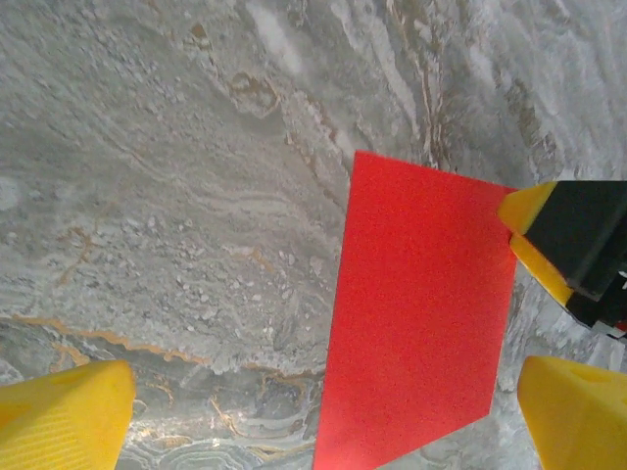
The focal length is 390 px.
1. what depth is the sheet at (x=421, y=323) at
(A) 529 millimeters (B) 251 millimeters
(B) 251 millimeters
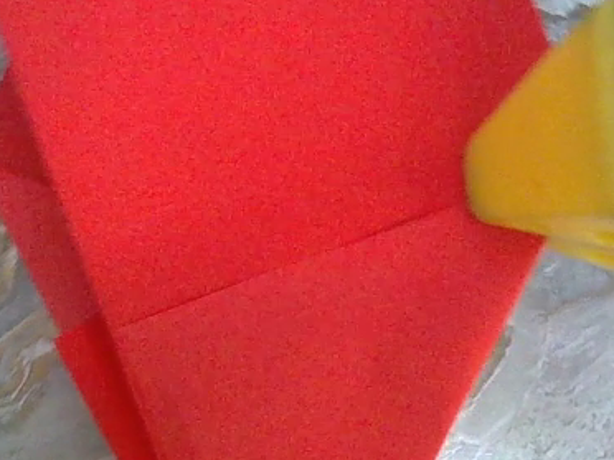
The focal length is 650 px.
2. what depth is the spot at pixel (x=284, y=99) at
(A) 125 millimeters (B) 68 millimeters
(A) 125 millimeters
